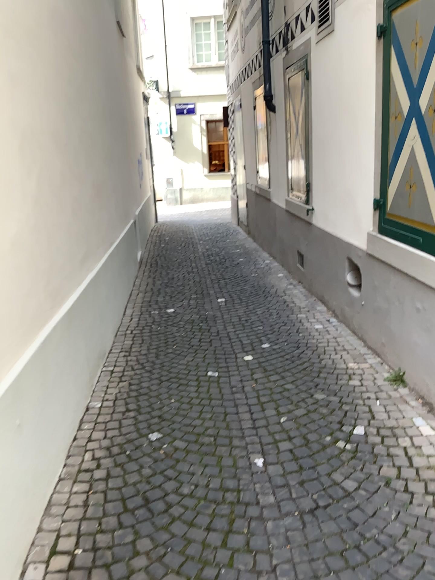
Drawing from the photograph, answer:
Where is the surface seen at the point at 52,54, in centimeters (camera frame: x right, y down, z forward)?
(-95, -132, 279)

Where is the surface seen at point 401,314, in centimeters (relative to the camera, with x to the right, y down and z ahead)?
(122, 21, 320)

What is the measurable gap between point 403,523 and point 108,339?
2.71m

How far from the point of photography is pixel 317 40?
14.7ft

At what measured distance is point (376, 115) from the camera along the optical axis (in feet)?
10.9

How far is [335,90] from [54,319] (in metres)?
3.07

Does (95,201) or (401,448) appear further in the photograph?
(95,201)

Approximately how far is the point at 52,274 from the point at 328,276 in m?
3.01

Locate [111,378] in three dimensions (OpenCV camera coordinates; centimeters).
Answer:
(-76, 68, 347)

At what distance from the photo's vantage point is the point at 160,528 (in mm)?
2070

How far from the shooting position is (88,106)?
12.8 feet

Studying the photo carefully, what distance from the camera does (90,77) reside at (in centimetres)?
407

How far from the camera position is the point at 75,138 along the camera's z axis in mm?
3270

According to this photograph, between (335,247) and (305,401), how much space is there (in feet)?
6.21

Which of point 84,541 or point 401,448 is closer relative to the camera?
point 84,541

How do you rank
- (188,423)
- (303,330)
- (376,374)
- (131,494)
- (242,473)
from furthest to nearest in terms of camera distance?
(303,330)
(376,374)
(188,423)
(242,473)
(131,494)

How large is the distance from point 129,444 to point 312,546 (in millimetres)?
1141

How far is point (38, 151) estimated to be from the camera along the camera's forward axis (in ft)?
7.93

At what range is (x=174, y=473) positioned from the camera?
242cm

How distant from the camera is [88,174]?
3693 millimetres

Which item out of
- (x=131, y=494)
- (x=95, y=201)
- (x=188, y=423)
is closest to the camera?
(x=131, y=494)

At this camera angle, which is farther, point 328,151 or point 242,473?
point 328,151

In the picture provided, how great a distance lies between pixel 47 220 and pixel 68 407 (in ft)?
3.36
